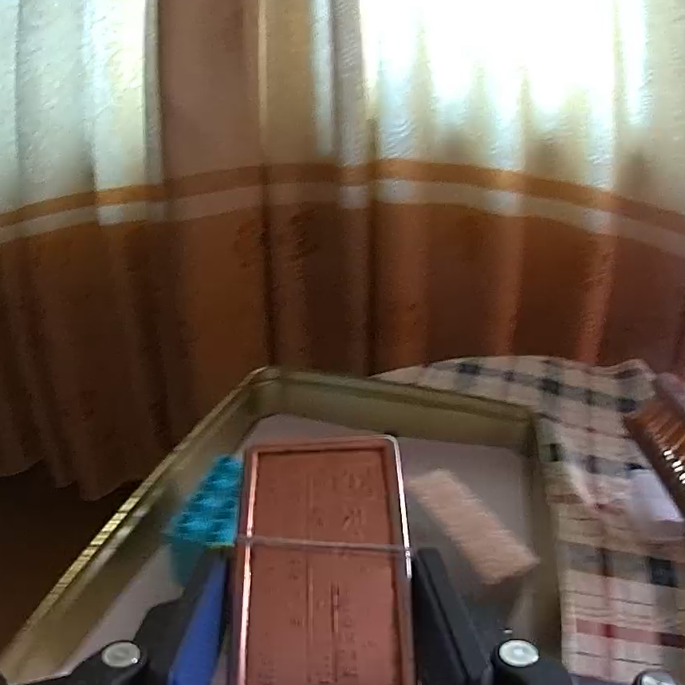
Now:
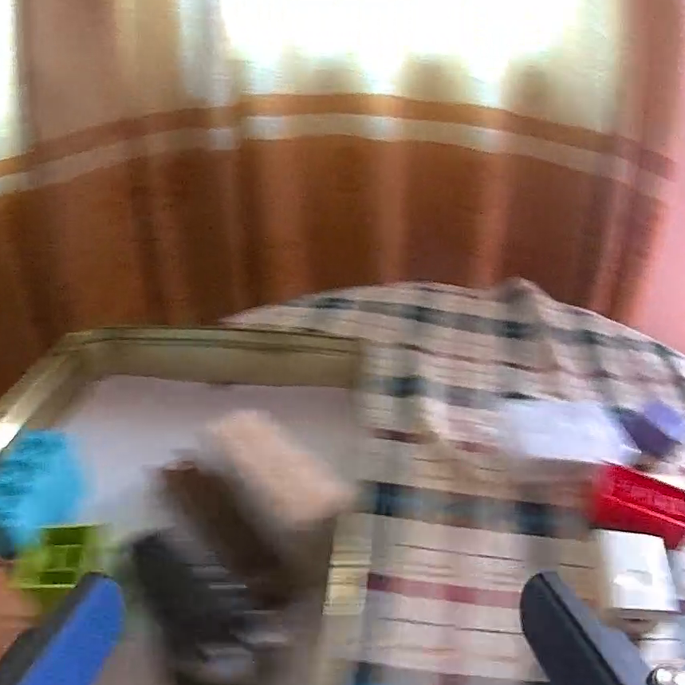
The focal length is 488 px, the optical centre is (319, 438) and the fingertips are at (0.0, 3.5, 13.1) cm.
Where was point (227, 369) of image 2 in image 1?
[390, 420]
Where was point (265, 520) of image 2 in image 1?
[468, 573]
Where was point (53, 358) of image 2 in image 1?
[238, 394]
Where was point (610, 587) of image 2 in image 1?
out of view
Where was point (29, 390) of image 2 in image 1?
[210, 419]
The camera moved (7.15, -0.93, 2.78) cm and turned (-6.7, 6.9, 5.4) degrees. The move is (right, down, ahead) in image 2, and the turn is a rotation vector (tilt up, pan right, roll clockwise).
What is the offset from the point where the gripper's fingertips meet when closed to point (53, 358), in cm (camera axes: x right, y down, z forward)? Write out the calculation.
In image 1: (238, 394)
Lens distortion: too large to triangulate
Depth ~ 27.2 cm
Right of the camera ~ -16.7 cm
Down from the camera ~ -5.0 cm
From the fingertips = (right, down, depth) - fingertips = (-16.7, -5.0, 27.2) - (0.0, 3.5, 13.1) = (-16.7, -8.5, 14.1) cm
Between the fingers? no
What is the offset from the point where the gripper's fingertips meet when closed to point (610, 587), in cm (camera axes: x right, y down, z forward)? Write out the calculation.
In image 1: out of view, so can't triangulate
Depth ~ 18.4 cm
Right of the camera ~ 13.1 cm
Down from the camera ~ 6.7 cm
From the fingertips = (right, down, depth) - fingertips = (13.1, 6.7, 18.4) - (0.0, 3.5, 13.1) = (13.1, 3.2, 5.3) cm
Between the fingers? no
